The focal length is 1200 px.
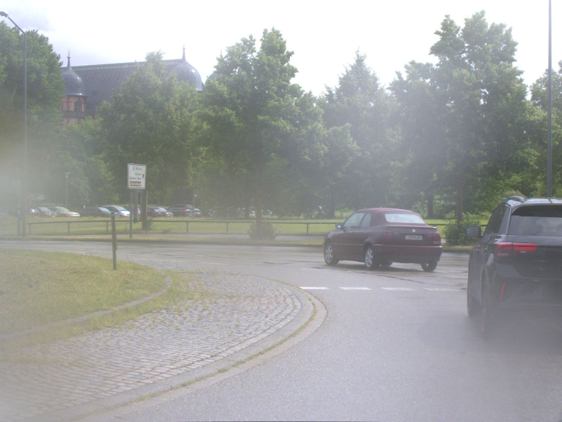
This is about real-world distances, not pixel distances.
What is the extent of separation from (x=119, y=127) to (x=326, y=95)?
17.2 metres

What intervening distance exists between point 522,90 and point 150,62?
25367 millimetres

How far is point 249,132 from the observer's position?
172 ft

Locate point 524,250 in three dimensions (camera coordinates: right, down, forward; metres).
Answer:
(2.48, 0.40, 12.23)

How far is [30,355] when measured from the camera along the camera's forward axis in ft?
31.9

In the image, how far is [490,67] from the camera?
46.3m

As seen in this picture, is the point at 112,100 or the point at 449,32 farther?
the point at 112,100

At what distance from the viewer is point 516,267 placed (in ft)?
40.0

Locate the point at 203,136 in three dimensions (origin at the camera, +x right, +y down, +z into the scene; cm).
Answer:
(-345, -333, 5398)

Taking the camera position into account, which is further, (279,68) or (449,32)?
(279,68)

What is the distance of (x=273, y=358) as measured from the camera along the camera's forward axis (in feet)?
36.2

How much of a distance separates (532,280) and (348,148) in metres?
41.1

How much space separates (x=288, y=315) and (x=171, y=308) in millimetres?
1402

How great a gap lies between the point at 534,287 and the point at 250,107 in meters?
40.1

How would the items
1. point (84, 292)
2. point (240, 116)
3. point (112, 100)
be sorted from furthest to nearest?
point (112, 100), point (240, 116), point (84, 292)

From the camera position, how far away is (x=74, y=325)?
11.8 meters

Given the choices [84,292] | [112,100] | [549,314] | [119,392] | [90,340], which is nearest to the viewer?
[119,392]

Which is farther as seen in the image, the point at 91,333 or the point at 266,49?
the point at 266,49

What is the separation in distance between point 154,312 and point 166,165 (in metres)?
49.8

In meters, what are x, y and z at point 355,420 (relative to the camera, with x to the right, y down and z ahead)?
(0.50, 1.38, 7.98)

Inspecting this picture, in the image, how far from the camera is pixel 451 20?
46.5 metres

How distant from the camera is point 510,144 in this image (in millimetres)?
47444

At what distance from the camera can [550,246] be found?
39.8 ft
